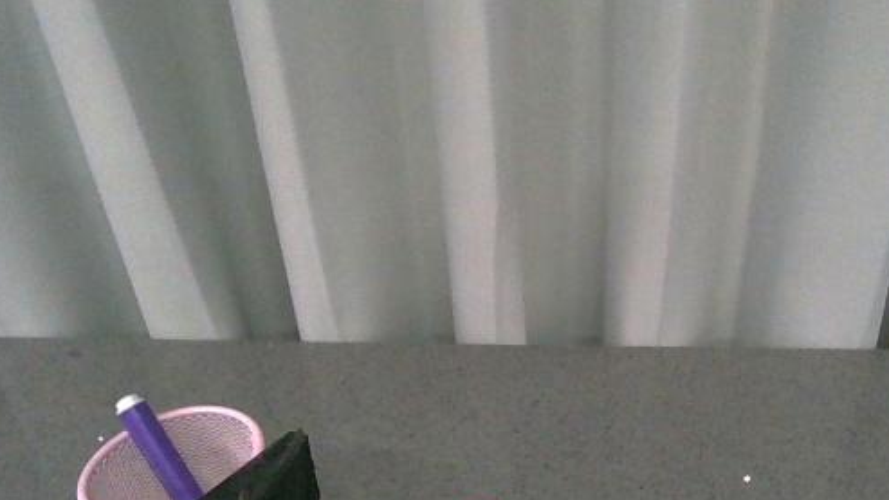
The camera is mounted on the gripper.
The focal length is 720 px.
Ignoring left-right and up-down, how far ahead of the fingers along the gripper's pointing direction is the purple pen?

approx. 23.2 centimetres

left or right for the purple pen

left

